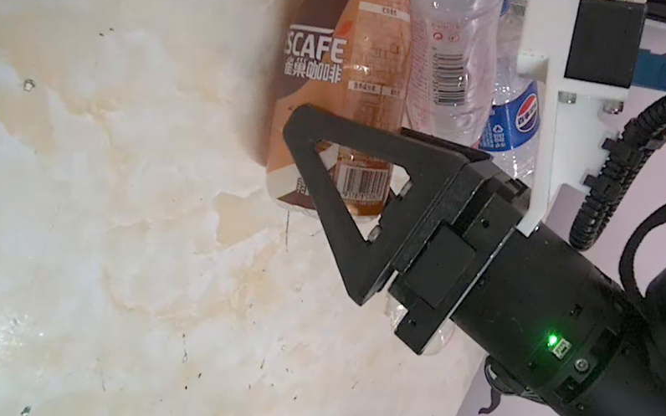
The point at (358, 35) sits 0.23 m from the camera.
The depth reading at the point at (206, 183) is 0.27 m.
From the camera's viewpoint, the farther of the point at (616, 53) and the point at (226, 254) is the point at (226, 254).
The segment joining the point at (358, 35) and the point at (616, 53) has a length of 0.10 m.
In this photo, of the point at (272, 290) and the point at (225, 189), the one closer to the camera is the point at (225, 189).
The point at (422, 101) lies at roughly 0.33 m from the camera.
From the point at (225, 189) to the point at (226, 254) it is 0.03 m.
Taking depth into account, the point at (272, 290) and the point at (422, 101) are 0.14 m apart.
